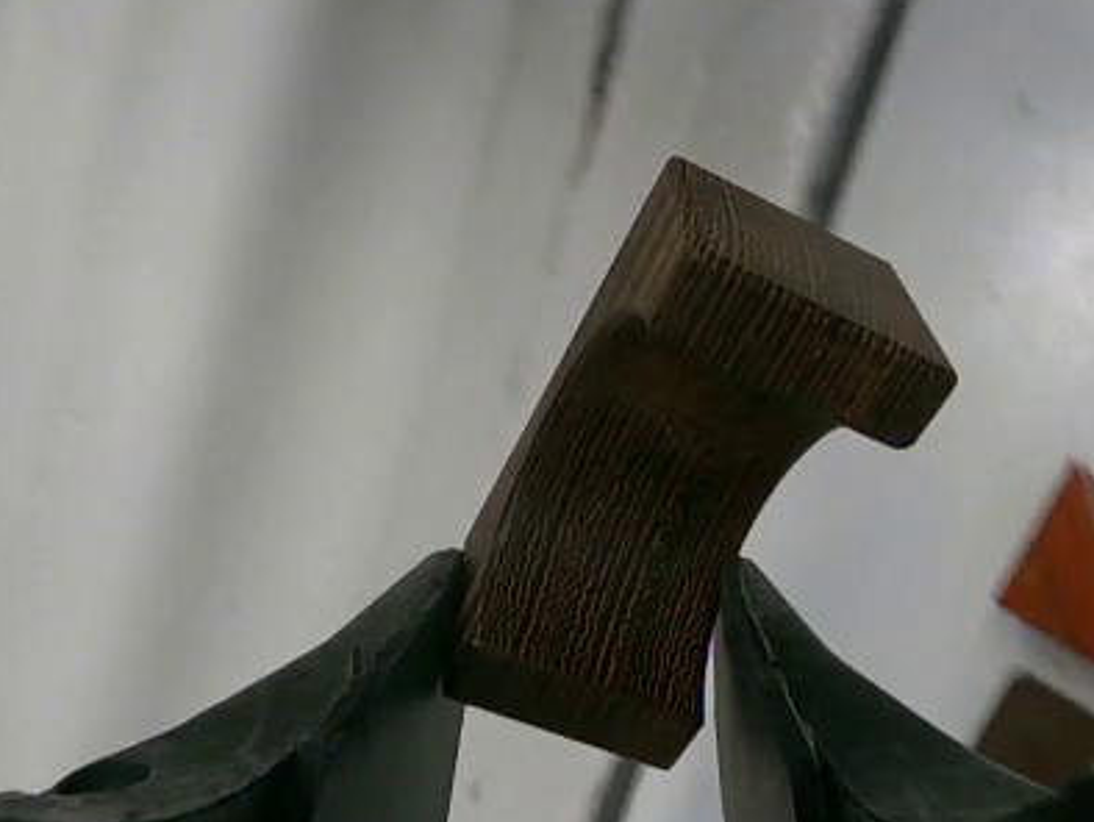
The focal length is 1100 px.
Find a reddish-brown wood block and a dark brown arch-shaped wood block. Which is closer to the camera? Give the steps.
Reddish-brown wood block: at (1067, 590), depth ~ 27.9 cm
Dark brown arch-shaped wood block: at (739, 334), depth ~ 10.8 cm
Compare the depths: 10.8 < 27.9
Closer to the camera: dark brown arch-shaped wood block
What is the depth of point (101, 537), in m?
0.544
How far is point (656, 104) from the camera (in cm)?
38.3
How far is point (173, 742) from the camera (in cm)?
8.5
